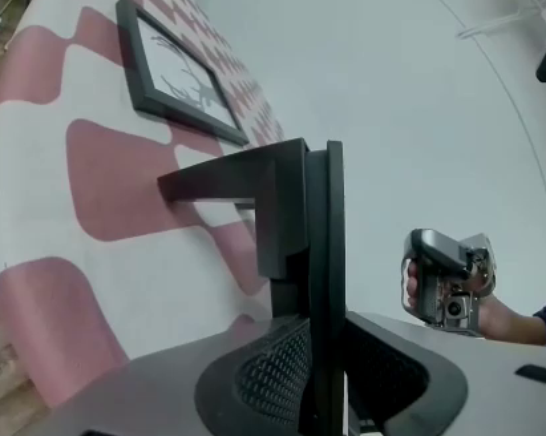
Between pixel (367, 133) and pixel (291, 231), what's closest to the camera?
Answer: Pixel (291, 231)
Tell me whether pixel (332, 190) is closer to the camera than pixel (314, 142). (yes/no)
Answer: Yes
Determine whether the point at (444, 257) is located at a distance greater than 8 centimetres from the camera. (yes/no)
Answer: Yes
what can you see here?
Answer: a framed picture, a pink and white wavy-checked surface, a black gripper, a hand holding a device
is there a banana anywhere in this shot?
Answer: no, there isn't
Is it pixel (389, 347) or pixel (295, 294) that's farther from the camera?
Answer: Pixel (295, 294)
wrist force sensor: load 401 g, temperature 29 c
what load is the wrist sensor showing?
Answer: the wrist sensor is showing a load of 401 g.
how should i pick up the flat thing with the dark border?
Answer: grip it gently by its edges and don't press on the middle.
